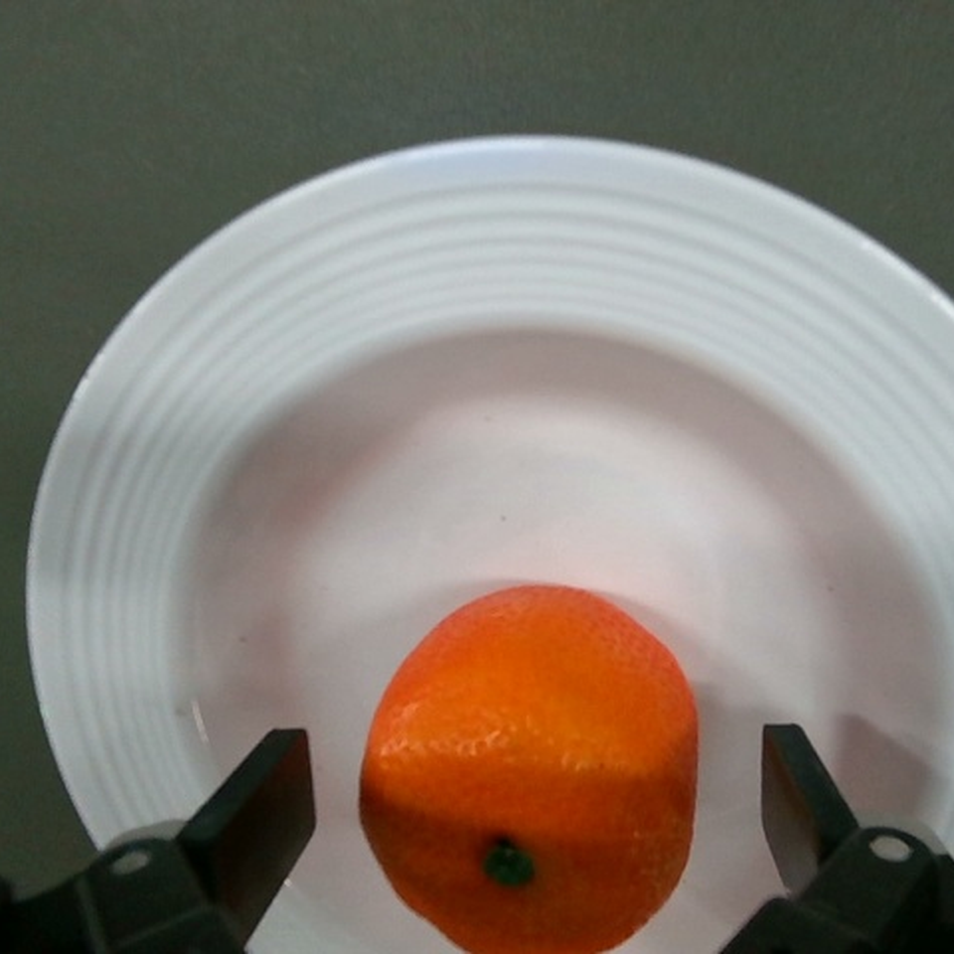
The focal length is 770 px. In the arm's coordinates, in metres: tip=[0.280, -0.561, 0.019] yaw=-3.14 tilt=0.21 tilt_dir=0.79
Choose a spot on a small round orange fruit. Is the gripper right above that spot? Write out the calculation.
Small round orange fruit: pixel (531, 768)
Where the gripper would land: (539, 776)
Error right in the image ≈ 0.006 m
Error up in the image ≈ 0.023 m
Image right, in the arm's axes = (cos(yaw), sin(yaw)) = (cos(-3.14), sin(-3.14)) = (-1.000, -0.002)
Image up, in the arm's axes = (-sin(yaw), cos(yaw)) = (0.002, -1.000)
Move = error right · image right + error up · image up = 0.006 · (-1.000, -0.002) + 0.023 · (0.002, -1.000) = (-0.006, -0.023) m
New position = tip + move = (0.280, -0.561) + (-0.006, -0.023) = (0.274, -0.584) m
Distance to move = √((-0.006)² + (-0.023)²) = 0.024 m
Lined up (within 0.02 m)? 0.024 ≥ 0.02, so no
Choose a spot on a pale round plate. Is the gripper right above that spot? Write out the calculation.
Pale round plate: pixel (583, 261)
Where the gripper would land: (539, 776)
Error right in the image ≈ 0.011 m
Error up in the image ≈ 0.106 m
Image right, in the arm's axes = (cos(yaw), sin(yaw)) = (cos(-3.14), sin(-3.14)) = (-1.000, -0.002)
Image up, in the arm's axes = (-sin(yaw), cos(yaw)) = (0.002, -1.000)
Move = error right · image right + error up · image up = 0.011 · (-1.000, -0.002) + 0.106 · (0.002, -1.000) = (-0.011, -0.106) m
New position = tip + move = (0.280, -0.561) + (-0.011, -0.106) = (0.269, -0.667) m
Distance to move = √((-0.011)² + (-0.106)²) = 0.107 m
Lined up (within 0.02 m)? 0.107 ≥ 0.02, so no
